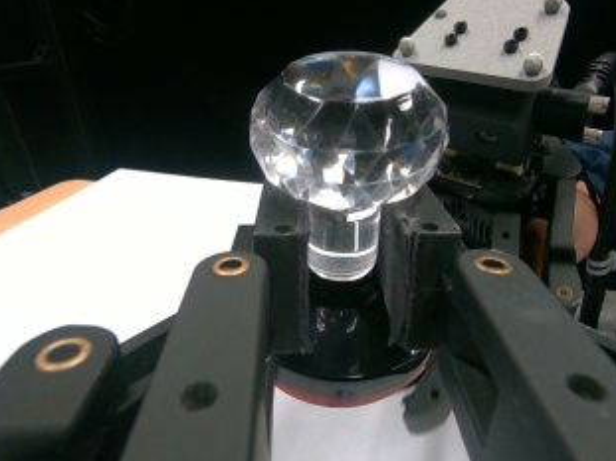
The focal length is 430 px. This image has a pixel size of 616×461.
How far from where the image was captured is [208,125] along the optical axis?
112.5cm

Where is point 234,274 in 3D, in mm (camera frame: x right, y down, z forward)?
(-13, 8, 76)

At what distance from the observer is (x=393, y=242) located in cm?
9.6

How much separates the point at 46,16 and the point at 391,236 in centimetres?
132.4

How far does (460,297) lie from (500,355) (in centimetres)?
1.7

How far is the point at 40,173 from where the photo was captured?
50.36 inches

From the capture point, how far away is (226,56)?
3.383ft

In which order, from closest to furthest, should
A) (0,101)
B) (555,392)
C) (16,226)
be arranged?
(555,392) → (16,226) → (0,101)

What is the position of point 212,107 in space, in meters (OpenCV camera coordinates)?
(-0.242, -0.314, 1.098)

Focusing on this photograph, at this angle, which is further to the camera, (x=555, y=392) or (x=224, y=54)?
(x=224, y=54)

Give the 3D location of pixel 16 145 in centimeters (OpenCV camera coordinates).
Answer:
(-126.1, -37.0, 186.4)

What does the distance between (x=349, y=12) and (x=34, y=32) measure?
0.863 meters

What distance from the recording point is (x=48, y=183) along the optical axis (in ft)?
4.248

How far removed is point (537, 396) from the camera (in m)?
0.050

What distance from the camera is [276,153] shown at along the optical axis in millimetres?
90

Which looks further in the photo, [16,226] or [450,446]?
[16,226]

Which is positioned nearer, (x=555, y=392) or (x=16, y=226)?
(x=555, y=392)

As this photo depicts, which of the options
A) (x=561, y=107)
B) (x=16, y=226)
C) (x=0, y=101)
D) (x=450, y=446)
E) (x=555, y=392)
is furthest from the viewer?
(x=0, y=101)

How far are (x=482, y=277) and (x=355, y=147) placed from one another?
33 mm

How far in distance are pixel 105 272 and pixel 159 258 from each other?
0.045 metres

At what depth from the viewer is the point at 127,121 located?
48.10 inches

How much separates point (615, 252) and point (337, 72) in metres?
0.229

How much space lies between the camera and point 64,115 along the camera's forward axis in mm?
1206
